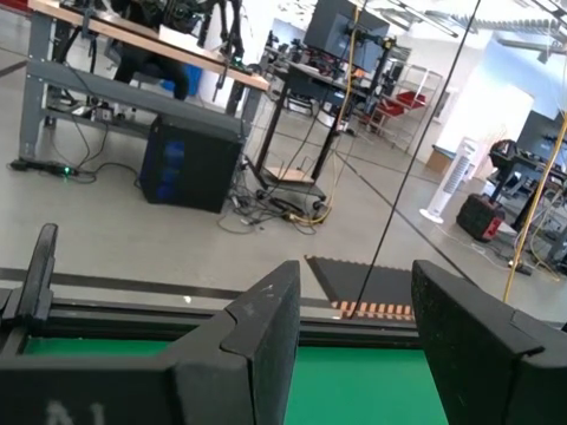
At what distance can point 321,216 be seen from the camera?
118.46 inches

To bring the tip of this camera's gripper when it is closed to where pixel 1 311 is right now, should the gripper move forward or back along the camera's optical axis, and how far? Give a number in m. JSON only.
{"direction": "forward", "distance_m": 0.147}

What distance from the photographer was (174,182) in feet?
7.74

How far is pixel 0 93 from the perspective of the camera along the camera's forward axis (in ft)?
10.03

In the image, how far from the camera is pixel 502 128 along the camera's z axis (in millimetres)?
4575

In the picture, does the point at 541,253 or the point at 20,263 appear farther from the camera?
the point at 541,253

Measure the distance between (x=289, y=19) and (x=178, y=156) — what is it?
2.88 metres

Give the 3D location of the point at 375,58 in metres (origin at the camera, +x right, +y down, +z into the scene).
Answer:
(0.677, -1.138, 2.774)

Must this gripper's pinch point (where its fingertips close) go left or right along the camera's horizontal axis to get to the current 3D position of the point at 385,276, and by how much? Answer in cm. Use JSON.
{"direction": "right", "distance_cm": 65.3}

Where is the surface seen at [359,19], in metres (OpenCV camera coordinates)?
(0.534, -1.350, 2.635)

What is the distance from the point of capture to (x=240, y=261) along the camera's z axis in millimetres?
2107

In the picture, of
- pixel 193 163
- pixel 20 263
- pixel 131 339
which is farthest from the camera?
pixel 193 163

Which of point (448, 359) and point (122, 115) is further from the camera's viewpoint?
point (122, 115)

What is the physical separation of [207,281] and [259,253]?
18.22 inches

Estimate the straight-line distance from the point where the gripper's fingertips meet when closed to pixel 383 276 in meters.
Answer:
2.46

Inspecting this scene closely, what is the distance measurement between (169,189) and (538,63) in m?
4.98

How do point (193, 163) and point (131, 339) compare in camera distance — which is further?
point (193, 163)

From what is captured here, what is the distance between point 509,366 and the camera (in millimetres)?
57

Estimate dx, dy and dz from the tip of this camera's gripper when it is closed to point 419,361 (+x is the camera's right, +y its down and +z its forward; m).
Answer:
(0.121, 0.135, 0.274)

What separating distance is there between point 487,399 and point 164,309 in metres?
0.28

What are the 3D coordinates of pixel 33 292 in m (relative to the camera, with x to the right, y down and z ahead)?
(-0.165, 0.053, 0.268)

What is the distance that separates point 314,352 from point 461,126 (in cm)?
553.6

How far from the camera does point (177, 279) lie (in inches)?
70.99

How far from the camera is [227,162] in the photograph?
94.79 inches

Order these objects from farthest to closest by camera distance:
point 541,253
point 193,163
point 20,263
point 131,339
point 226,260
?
point 541,253 → point 193,163 → point 226,260 → point 20,263 → point 131,339

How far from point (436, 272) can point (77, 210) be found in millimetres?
2219

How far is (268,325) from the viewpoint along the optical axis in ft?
0.22
